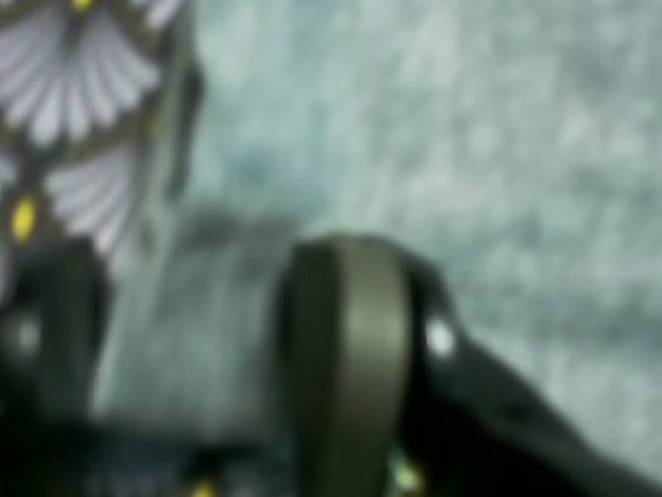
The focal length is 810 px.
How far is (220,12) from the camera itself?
12.3 centimetres

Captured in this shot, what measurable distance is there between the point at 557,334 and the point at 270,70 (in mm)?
55

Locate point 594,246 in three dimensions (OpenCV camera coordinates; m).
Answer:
(0.036, 0.000, 0.120)

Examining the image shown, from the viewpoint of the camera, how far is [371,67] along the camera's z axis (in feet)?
0.401

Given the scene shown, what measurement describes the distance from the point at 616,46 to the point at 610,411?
2.00 inches

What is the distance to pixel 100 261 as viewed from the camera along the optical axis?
5.03 inches

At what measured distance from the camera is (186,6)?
0.417ft

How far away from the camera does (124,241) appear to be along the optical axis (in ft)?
0.422

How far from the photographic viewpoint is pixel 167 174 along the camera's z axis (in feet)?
0.414

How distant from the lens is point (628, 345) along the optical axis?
0.382 ft

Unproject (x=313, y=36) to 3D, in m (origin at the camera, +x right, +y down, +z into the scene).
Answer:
(-0.003, -0.030, 0.123)

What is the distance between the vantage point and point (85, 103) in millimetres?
129

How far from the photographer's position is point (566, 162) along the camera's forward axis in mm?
123

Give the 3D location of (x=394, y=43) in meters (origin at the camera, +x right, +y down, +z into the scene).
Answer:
(0.008, -0.029, 0.123)

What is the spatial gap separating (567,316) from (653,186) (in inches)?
0.93
